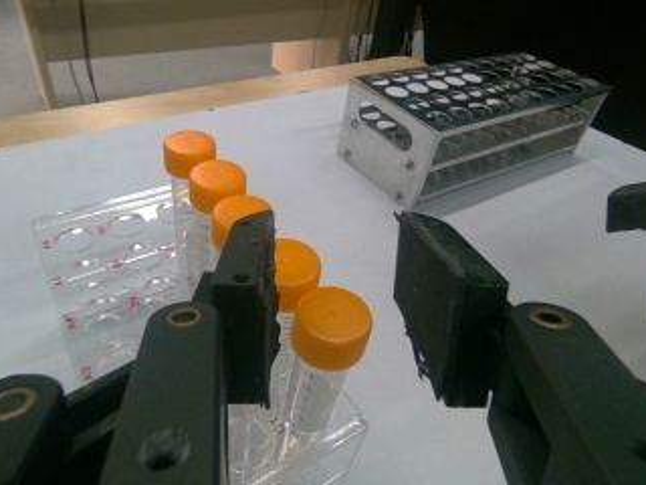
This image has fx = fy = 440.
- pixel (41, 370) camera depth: 214 mm
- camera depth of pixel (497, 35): 1260 mm
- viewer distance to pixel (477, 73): 417 mm
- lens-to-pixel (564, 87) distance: 419 mm
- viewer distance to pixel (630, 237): 380 mm
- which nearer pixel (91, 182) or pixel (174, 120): Pixel (91, 182)
